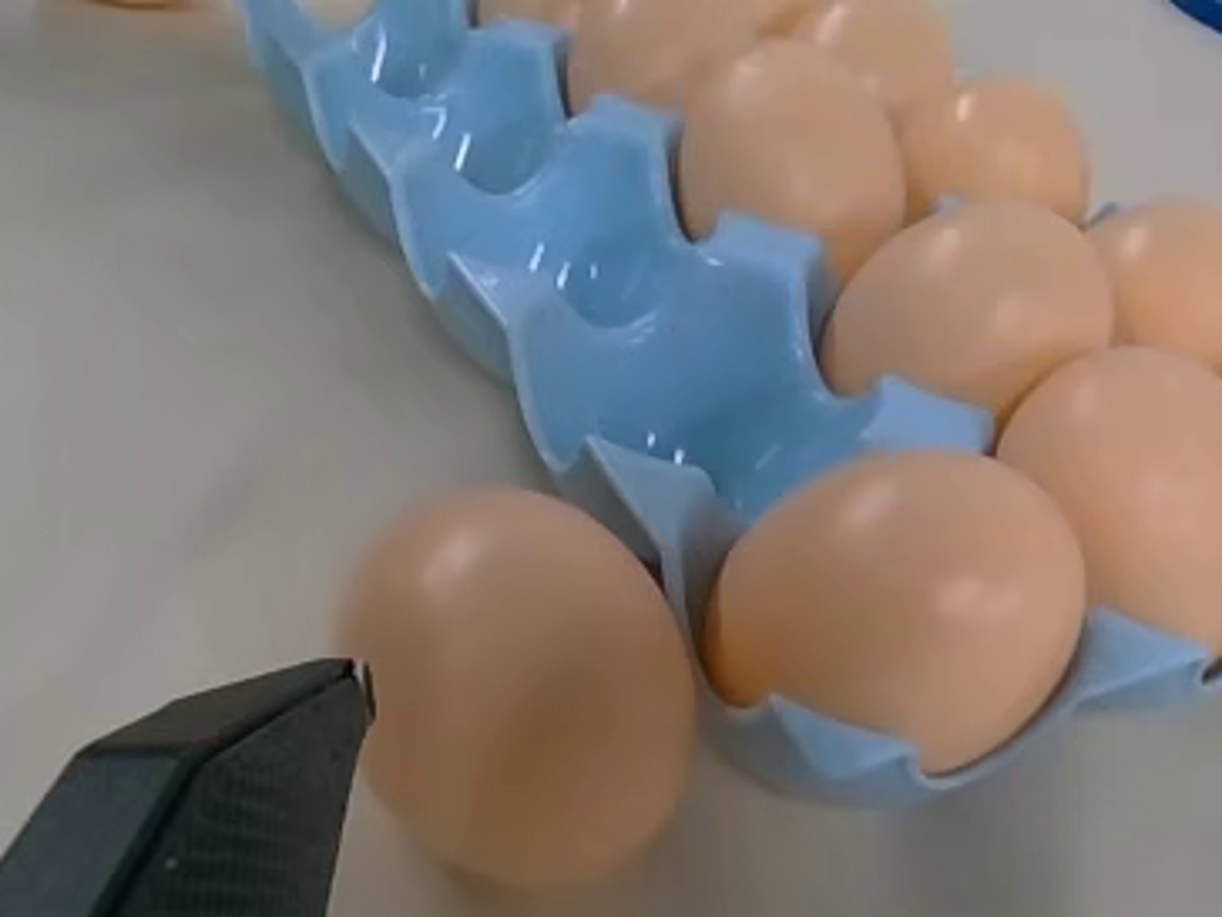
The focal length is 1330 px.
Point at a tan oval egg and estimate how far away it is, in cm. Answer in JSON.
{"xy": [904, 596], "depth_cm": 14.7}
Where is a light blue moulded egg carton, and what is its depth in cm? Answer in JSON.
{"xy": [652, 351], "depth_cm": 21.4}
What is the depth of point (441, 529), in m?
0.146
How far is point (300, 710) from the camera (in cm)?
8.7
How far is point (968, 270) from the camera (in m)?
0.201
